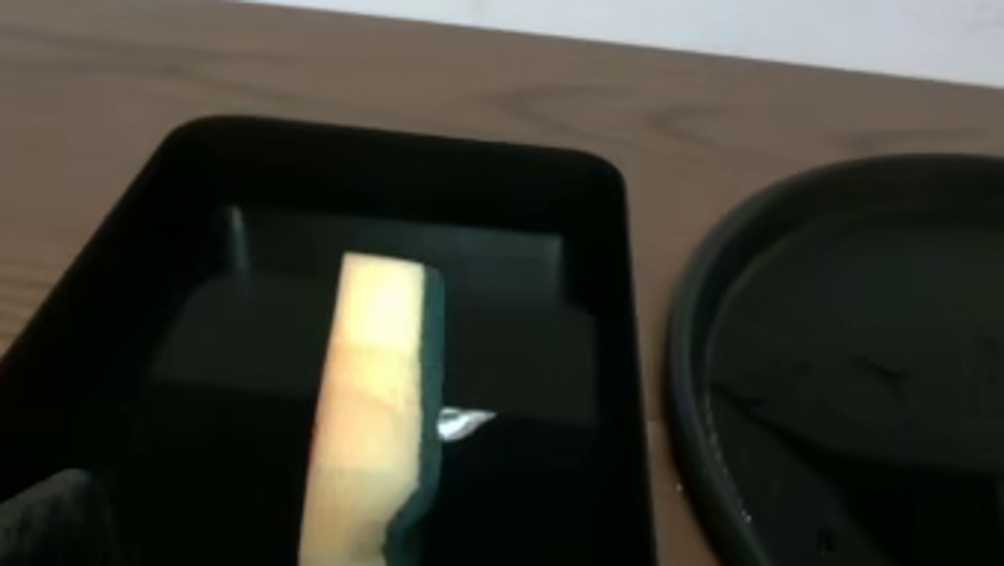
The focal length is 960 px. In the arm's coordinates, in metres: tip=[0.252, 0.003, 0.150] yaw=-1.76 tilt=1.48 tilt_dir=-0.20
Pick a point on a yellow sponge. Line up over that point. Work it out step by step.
Yellow sponge: pixel (369, 428)
Going straight down, the gripper lands: below the image
Error right in the image ≈ -0.034 m
Error up in the image ≈ 0.119 m
Image right, in the arm's axes = (cos(yaw), sin(yaw)) = (cos(-1.76), sin(-1.76)) = (-0.188, -0.982)
Image up, in the arm's axes = (-sin(yaw), cos(yaw)) = (0.982, -0.188)
Move = error right × image right + error up × image up = -0.034 × (-0.188, -0.982) + 0.119 × (0.982, -0.188) = (0.123, 0.011) m
Goal = tip + move = (0.252, 0.003) + (0.123, 0.011) = (0.375, 0.014) m
Length of the move = √(0.123² + 0.011²) = 0.123 m
Lined up before moving (within 0.02 m)? 0.123 ≥ 0.02, so no
